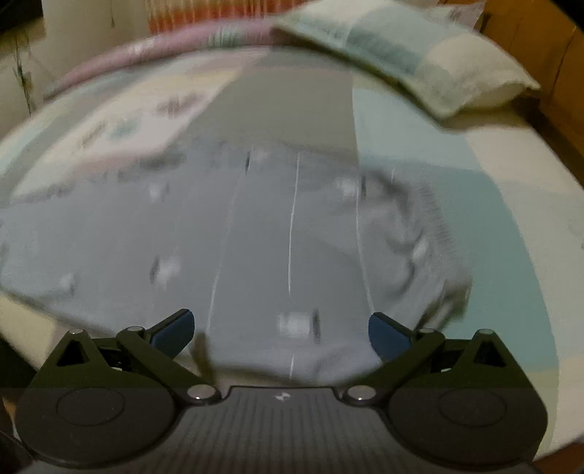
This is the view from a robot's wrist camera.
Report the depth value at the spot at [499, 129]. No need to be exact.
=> ~36 centimetres.
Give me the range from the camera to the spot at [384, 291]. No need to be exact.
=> ~17 centimetres.
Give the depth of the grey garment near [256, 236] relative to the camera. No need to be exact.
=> ~21 centimetres.
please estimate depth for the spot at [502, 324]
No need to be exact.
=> ~15 centimetres.
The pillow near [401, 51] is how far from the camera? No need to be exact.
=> ~37 centimetres.
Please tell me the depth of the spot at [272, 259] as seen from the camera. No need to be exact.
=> ~19 centimetres.
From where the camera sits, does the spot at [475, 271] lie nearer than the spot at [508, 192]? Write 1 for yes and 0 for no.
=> 1
